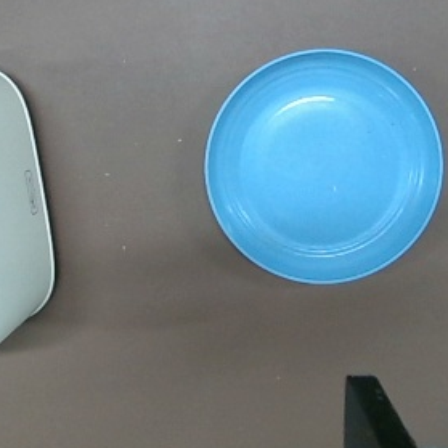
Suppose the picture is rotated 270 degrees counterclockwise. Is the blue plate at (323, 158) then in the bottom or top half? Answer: bottom
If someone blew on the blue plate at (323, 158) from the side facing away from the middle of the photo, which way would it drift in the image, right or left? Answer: left
